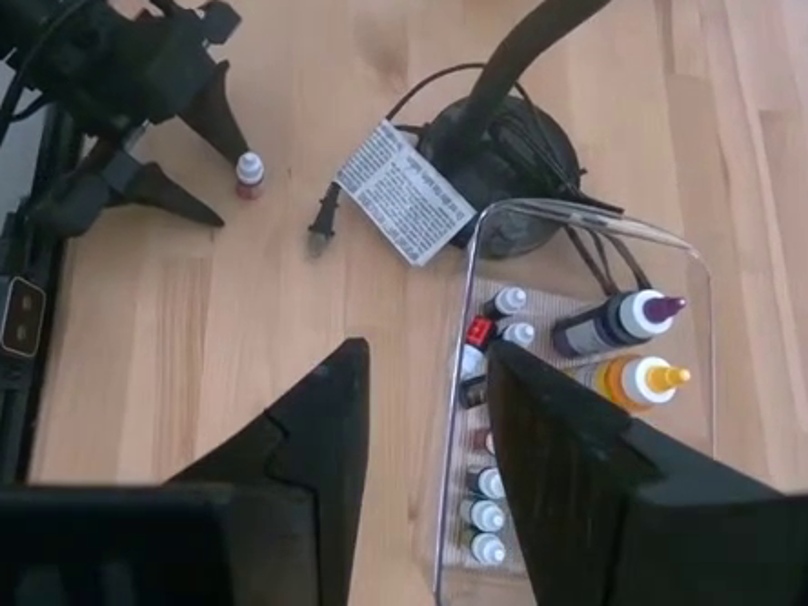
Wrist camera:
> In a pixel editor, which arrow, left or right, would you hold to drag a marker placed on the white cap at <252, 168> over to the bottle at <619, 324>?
Right
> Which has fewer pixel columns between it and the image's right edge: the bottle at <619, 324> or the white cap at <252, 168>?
The bottle
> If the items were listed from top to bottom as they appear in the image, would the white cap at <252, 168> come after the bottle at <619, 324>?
No
